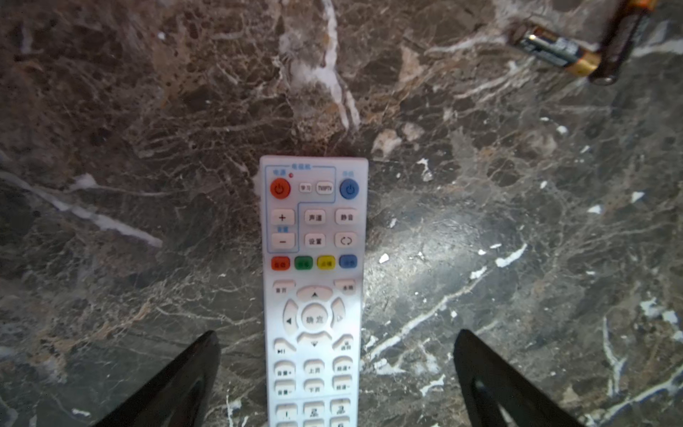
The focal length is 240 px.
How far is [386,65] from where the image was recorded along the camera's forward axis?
0.116 metres

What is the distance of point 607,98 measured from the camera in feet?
0.433

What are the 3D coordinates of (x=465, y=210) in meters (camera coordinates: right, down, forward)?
(0.075, 0.002, 0.136)

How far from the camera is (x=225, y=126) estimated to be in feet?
0.375

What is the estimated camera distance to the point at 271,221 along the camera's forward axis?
10.9cm

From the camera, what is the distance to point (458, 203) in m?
0.135

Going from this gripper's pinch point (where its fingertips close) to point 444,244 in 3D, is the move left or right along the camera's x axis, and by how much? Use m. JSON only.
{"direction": "right", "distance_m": 0.065}

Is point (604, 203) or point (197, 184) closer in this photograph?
point (197, 184)

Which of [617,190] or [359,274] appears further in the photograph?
[617,190]

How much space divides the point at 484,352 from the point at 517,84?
123mm

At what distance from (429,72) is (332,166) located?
0.067 m

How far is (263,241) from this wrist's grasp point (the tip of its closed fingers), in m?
0.051

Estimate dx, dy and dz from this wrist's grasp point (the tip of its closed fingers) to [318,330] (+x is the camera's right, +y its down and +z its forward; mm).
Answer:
(-7, 9, 29)

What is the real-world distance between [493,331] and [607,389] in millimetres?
114

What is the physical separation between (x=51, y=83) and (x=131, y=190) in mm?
50

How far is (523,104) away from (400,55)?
0.237 feet

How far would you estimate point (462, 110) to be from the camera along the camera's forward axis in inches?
4.90

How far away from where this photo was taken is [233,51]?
0.108m

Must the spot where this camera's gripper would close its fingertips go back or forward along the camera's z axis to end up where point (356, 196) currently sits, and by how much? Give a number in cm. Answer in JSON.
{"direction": "forward", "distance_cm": 1.9}

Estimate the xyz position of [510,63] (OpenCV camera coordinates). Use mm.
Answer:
(90, -68, 122)

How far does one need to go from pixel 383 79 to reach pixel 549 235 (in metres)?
0.134

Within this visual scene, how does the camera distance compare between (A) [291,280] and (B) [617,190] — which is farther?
(B) [617,190]

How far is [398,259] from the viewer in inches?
5.46

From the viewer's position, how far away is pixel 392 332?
149 mm

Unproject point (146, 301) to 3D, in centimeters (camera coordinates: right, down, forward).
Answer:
(-10.0, 4.7, 12.7)
